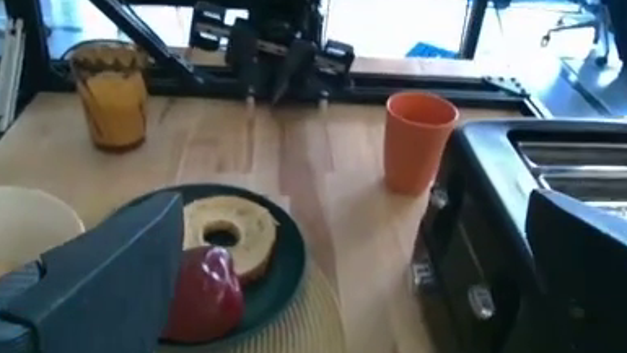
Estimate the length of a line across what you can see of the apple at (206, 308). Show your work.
Physical size ≈ 7.0 cm
Endpoints: (197, 342), (222, 248)
Size in the image = √((222 - 197)² + (342 - 248)²) = 97 px
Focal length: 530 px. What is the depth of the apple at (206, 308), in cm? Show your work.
Depth = focal length · physical size / size in the image = 530 · 7.0 / 97 = 38.2 cm
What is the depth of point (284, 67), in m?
0.577
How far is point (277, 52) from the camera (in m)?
0.596
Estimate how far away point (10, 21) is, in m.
0.705
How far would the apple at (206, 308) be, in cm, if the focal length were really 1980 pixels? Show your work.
Depth = focal length · physical size / size in the image = 1980 · 7.0 / 97 = 142.9 cm
